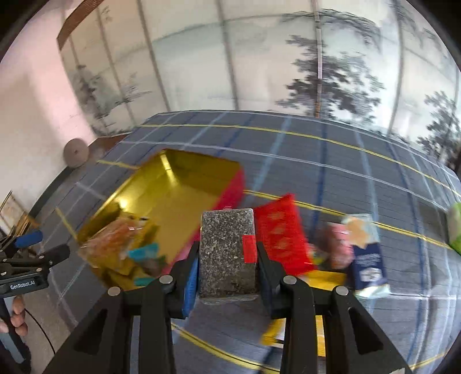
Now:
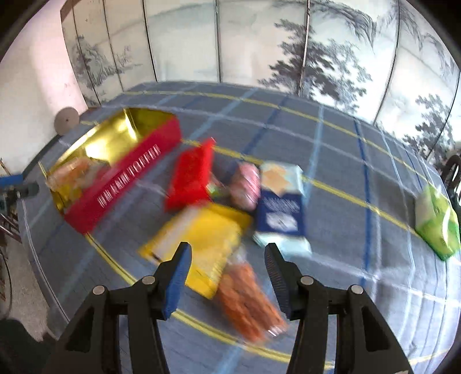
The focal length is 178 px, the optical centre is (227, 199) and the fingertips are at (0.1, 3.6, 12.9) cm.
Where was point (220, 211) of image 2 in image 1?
[323, 277]
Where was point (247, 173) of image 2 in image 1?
[340, 235]
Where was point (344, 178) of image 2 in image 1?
[397, 213]
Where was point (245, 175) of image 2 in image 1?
[340, 238]
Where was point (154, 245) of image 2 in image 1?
[279, 332]
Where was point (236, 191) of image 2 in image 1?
[337, 257]
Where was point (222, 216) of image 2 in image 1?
[328, 282]
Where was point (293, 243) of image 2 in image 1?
[379, 290]
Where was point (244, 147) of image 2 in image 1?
[314, 195]
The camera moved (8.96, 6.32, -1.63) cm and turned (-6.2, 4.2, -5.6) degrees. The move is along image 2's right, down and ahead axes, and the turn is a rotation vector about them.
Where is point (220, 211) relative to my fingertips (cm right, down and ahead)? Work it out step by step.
Match in image 1: (323, 277)
Lens distortion: too large to triangulate
Depth by eye ~ 19.7 cm
Right of the camera = (x - centre x) * depth / focal length = (220 - 227) * 19.7 / 178 = -0.8 cm
Down from the camera = (y - centre y) * depth / focal length = (211 - 199) * 19.7 / 178 = 1.3 cm
Offset = (right, down, depth) - fingertips = (-0.8, 1.3, 19.7) - (0.1, 3.6, 12.9) = (-0.9, -2.3, 6.8) cm
Between the fingers? no
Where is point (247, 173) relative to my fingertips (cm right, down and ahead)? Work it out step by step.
Match in image 1: (340, 235)
Lens distortion: too large to triangulate
Depth by eye ~ 19.9 cm
Right of the camera = (x - centre x) * depth / focal length = (247 - 227) * 19.9 / 178 = 2.2 cm
Down from the camera = (y - centre y) * depth / focal length = (173 - 199) * 19.9 / 178 = -2.9 cm
Offset = (right, down, depth) - fingertips = (2.2, -2.9, 19.9) - (0.1, 3.6, 12.9) = (2.1, -6.5, 7.0) cm
Between the fingers? no
